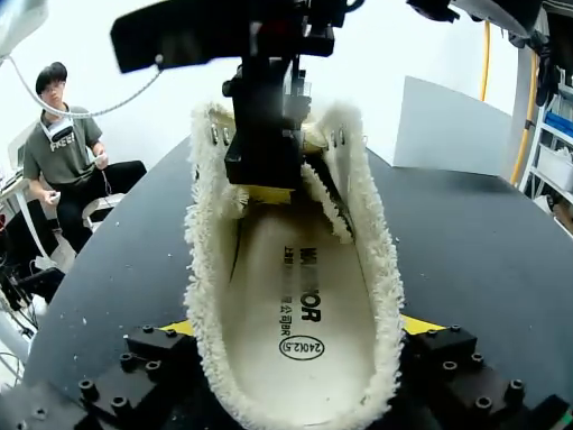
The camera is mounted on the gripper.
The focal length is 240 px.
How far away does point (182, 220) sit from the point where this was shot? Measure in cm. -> about 20 cm
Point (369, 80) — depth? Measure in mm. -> about 351 mm
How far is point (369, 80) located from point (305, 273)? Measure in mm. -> about 383 mm
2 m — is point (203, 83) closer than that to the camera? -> yes
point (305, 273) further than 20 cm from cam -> no
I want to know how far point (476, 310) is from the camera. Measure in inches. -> about 4 in
